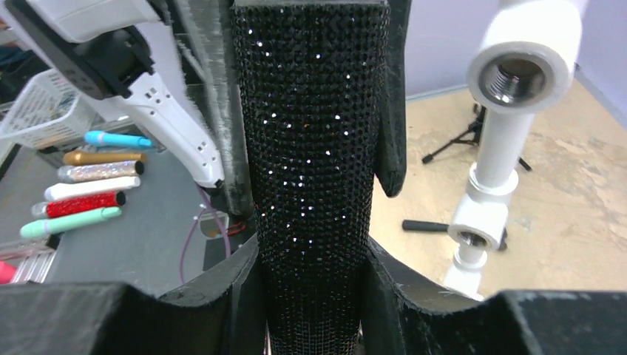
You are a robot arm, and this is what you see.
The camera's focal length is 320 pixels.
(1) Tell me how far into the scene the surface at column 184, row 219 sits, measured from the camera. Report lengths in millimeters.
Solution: 697 millimeters
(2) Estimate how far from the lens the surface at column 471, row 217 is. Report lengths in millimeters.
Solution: 240 millimeters
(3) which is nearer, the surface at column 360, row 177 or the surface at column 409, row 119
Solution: The surface at column 360, row 177
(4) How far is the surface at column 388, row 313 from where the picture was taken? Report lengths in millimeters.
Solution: 76 millimeters
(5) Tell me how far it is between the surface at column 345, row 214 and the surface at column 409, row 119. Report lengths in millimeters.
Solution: 690 millimeters
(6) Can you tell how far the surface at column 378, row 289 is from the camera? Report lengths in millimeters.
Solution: 88 millimeters
